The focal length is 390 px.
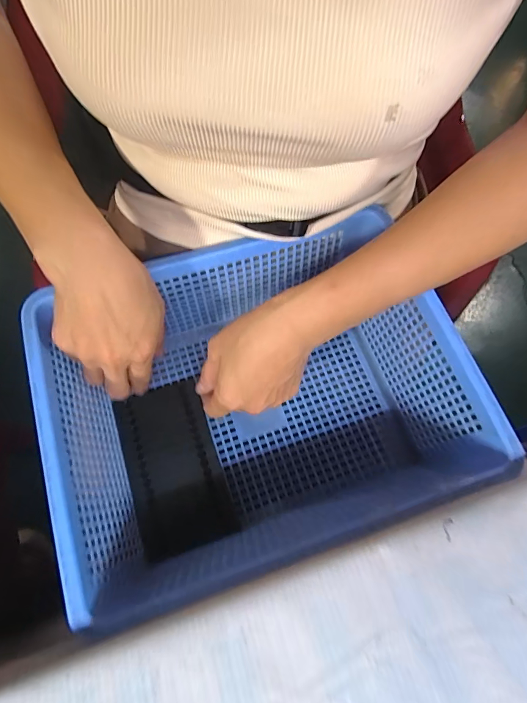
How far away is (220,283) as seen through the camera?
0.338m

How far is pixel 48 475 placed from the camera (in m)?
0.244

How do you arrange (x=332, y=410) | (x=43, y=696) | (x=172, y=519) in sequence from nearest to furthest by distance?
(x=43, y=696)
(x=172, y=519)
(x=332, y=410)

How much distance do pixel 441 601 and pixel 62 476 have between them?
0.234 m

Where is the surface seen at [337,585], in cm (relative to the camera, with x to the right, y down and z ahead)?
(4.0, 12.7, 21.0)

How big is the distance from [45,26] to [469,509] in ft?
1.106

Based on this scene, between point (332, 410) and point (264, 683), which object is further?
point (332, 410)

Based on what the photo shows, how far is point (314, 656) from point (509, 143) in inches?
12.03

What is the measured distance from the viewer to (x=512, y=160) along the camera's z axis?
8.89 inches

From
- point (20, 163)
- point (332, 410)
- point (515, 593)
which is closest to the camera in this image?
point (515, 593)

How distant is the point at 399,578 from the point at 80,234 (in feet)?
0.911

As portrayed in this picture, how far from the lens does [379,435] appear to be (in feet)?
1.187

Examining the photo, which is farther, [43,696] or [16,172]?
[16,172]

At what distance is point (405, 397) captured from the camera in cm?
35.5

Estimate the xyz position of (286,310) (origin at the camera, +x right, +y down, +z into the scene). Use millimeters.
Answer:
(16, -28, 264)

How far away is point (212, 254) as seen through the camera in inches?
12.29

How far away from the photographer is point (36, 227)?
0.240 meters

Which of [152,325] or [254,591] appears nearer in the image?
[254,591]

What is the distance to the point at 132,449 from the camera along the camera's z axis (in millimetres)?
344

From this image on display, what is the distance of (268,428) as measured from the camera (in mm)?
362

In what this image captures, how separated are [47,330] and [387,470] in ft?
1.000

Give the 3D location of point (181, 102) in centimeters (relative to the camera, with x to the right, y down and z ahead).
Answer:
(-4.6, -13.8, 21.6)

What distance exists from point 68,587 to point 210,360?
0.169m
